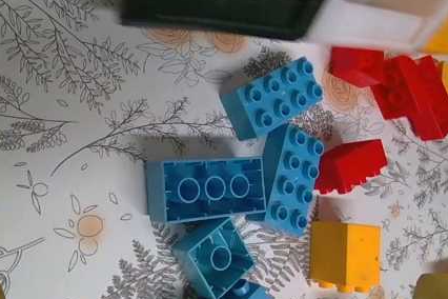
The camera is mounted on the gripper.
Determine the physical width of the yellow brick at (343,248). Report lengths in centimeters. Answer in JSON.
=> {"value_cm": 4.3}
Find the distance between the yellow brick at (343,248) and the camera. Report lengths in centimeters. Answer in JSON.
=> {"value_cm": 25.4}
